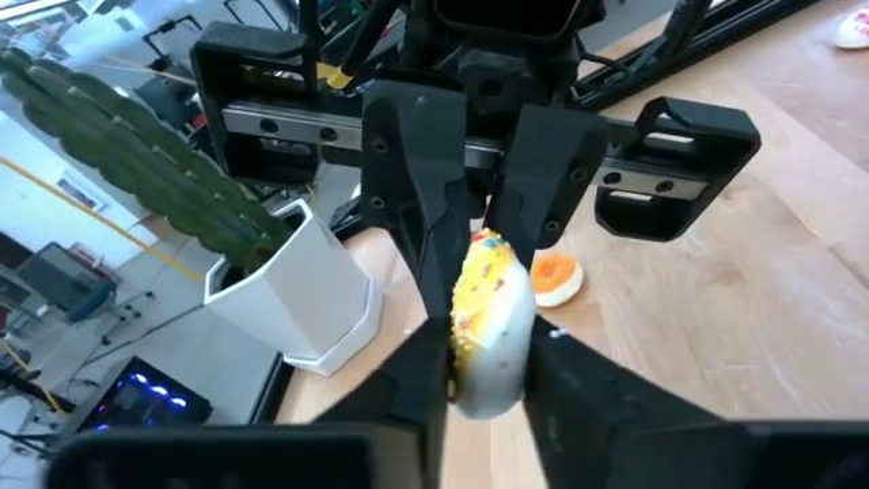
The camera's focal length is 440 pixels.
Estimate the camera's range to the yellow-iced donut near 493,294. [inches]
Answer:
about 3.7 inches
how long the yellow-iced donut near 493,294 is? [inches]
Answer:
about 1.7 inches
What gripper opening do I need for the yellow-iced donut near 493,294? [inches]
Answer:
about 0.7 inches
